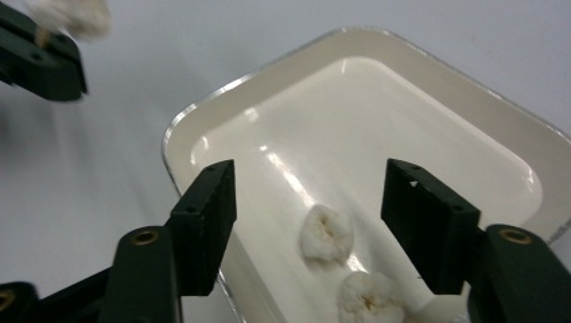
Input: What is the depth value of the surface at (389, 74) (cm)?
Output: around 17.9 cm
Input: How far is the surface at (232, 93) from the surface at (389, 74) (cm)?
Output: around 9.6 cm
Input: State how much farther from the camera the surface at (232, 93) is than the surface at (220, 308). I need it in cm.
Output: around 5.0 cm
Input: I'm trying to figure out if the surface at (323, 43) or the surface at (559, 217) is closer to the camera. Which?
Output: the surface at (559, 217)
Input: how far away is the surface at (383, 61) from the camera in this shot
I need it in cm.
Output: around 18.2 cm
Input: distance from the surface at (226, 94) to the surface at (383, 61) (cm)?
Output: around 9.9 cm
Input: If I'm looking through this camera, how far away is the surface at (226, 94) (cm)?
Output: around 16.9 cm
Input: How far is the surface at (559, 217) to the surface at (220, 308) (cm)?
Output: around 13.5 cm
